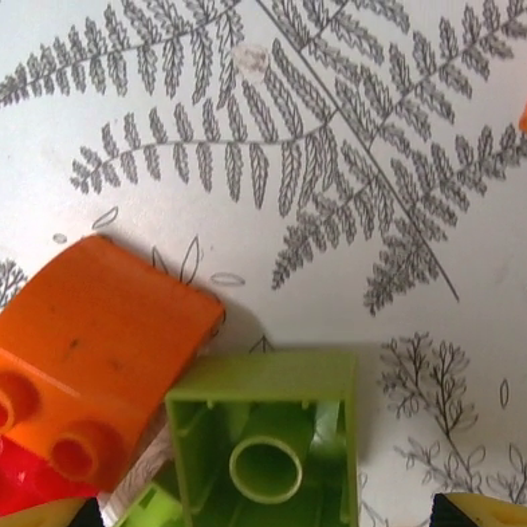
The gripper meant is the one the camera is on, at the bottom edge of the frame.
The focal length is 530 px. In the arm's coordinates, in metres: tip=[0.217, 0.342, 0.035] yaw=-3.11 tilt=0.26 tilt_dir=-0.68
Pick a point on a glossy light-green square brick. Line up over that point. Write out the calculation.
Glossy light-green square brick: at (262, 423)
Where the gripper would land: (268, 517)
Gap right in the image ≈ -0.002 m
Gap up in the image ≈ 0.017 m
Image right, in the arm's axes = (cos(yaw), sin(yaw)) = (cos(-3.11), sin(-3.11)) = (-1.000, -0.032)
Image up, in the arm's axes = (-sin(yaw), cos(yaw)) = (0.032, -1.000)
Move = gap right × image right + gap up × image up = -0.002 × (-1.000, -0.032) + 0.017 × (0.032, -1.000) = (0.003, -0.017) m
Target = tip + move = (0.217, 0.342) + (0.003, -0.017) = (0.220, 0.325) m
Distance to move = √(0.003² + (-0.017)²) = 0.017 m
Lined up already (within 0.02 m)? 0.017 < 0.02, so yes
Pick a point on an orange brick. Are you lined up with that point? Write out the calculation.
Orange brick: at (77, 365)
Where the gripper would land: (268, 517)
Gap right in the image ≈ -0.032 m
Gap up in the image ≈ 0.029 m
Image right, in the arm's axes = (cos(yaw), sin(yaw)) = (cos(-3.11), sin(-3.11)) = (-1.000, -0.032)
Image up, in the arm's axes = (-sin(yaw), cos(yaw)) = (0.032, -1.000)
Move = gap right × image right + gap up × image up = -0.032 × (-1.000, -0.032) + 0.029 × (0.032, -1.000) = (0.033, -0.028) m
Target = tip + move = (0.217, 0.342) + (0.033, -0.028) = (0.250, 0.314) m
Distance to move = √(0.033² + (-0.028)²) = 0.043 m
Lined up (within 0.02 m)? 0.043 ≥ 0.02, so no
